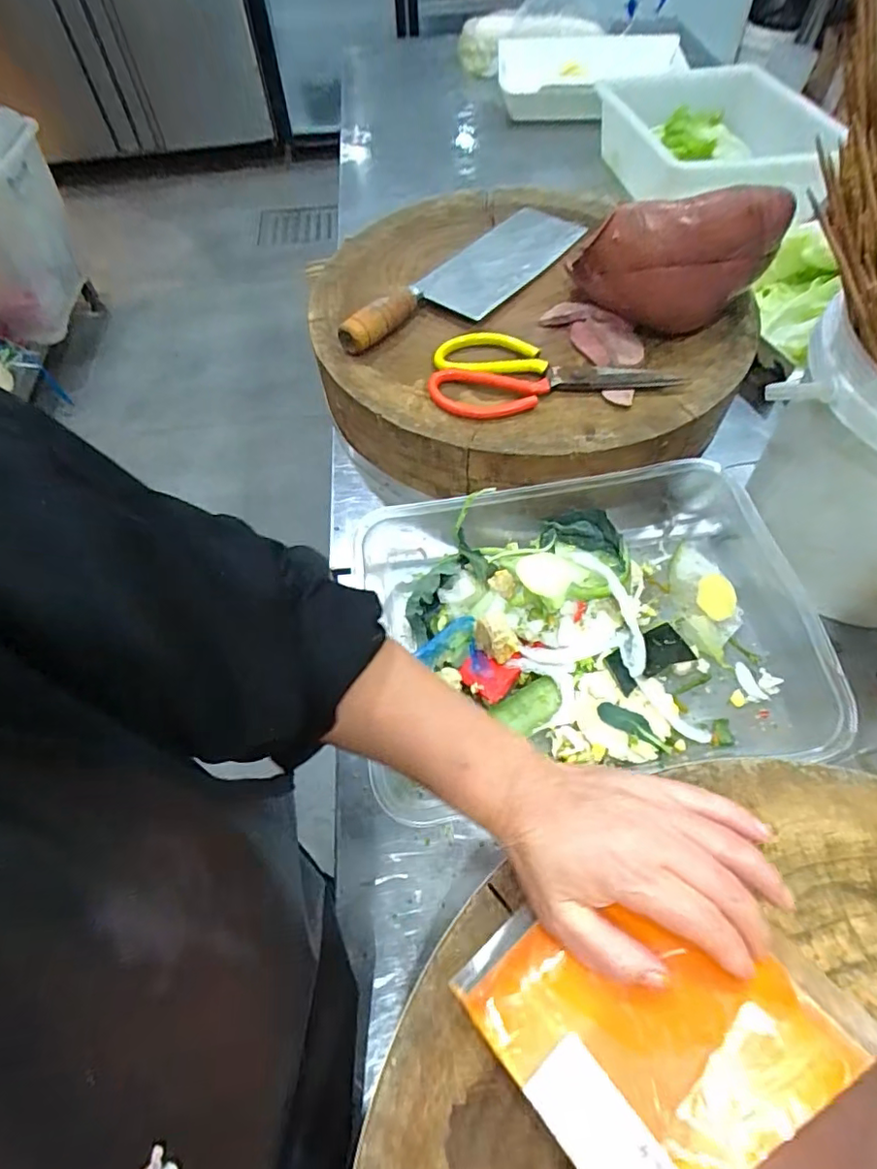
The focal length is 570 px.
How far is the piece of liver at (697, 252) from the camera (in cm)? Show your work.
Edge pixels: (570, 267), (785, 235)
True span ≈ 19.8 cm
Apparent span = √((785 − 570)² + (267 − 235)²) = 217 px
Distance = focal length × true span ÷ apparent span = 570 × 19.8 ÷ 217 = 52.0 cm
